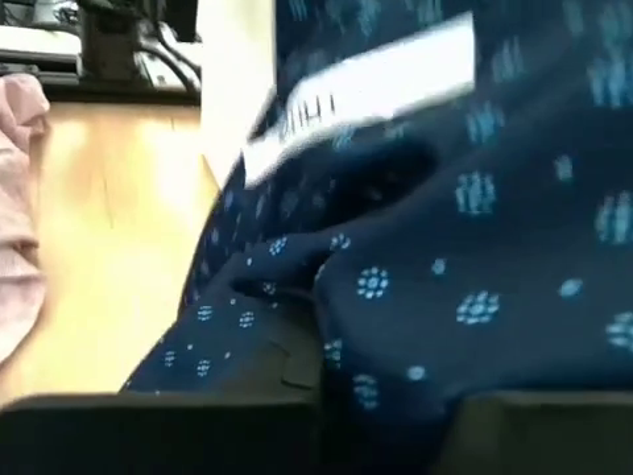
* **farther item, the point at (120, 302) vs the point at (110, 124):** the point at (110, 124)
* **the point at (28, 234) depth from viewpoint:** 0.23 m
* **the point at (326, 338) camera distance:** 0.07 m
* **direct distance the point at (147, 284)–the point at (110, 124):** 0.21 m
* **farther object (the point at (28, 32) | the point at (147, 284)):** the point at (28, 32)
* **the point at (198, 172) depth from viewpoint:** 0.37 m
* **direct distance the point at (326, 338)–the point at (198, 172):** 0.33 m
